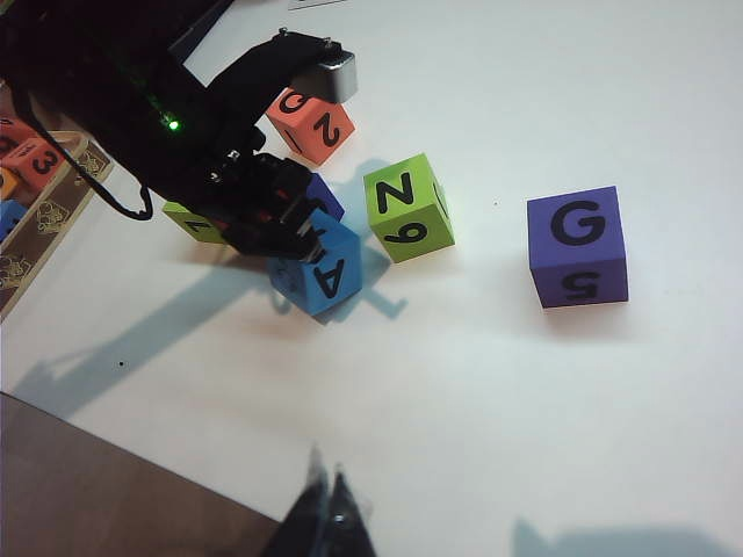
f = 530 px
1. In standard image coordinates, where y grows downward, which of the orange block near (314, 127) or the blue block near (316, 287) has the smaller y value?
the orange block
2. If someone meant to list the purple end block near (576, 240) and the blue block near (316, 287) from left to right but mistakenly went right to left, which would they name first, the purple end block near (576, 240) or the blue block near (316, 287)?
the purple end block
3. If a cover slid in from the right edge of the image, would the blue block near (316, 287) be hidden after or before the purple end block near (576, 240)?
after
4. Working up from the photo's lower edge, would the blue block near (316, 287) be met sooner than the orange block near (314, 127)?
yes
